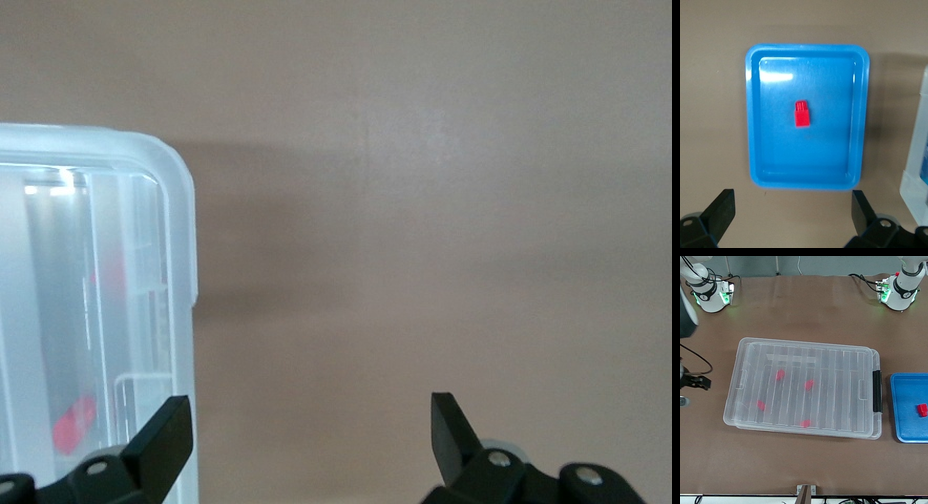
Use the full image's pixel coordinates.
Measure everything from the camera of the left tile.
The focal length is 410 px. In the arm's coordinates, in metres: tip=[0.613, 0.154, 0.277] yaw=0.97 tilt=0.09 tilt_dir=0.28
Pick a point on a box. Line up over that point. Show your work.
Box: at (157, 178)
Where the gripper would land: (307, 264)
Gap right in the picture ≈ -0.090 m
Gap up in the picture ≈ 0.090 m
Picture right, in the arm's axes = (cos(yaw), sin(yaw)) = (cos(0.97), sin(0.97)) = (0.565, 0.825)
Picture up, in the arm's axes = (-sin(yaw), cos(yaw)) = (-0.825, 0.565)
Move = gap right * picture right + gap up * picture up = -0.090 * (0.565, 0.825) + 0.090 * (-0.825, 0.565) = (-0.125, -0.023) m
New position = tip + move = (0.613, 0.154) + (-0.125, -0.023) = (0.488, 0.131) m
Distance to move = sqrt((-0.125)^2 + (-0.023)^2) = 0.127 m
Lined up before moving (within 0.02 m)? 0.127 >= 0.02, so no
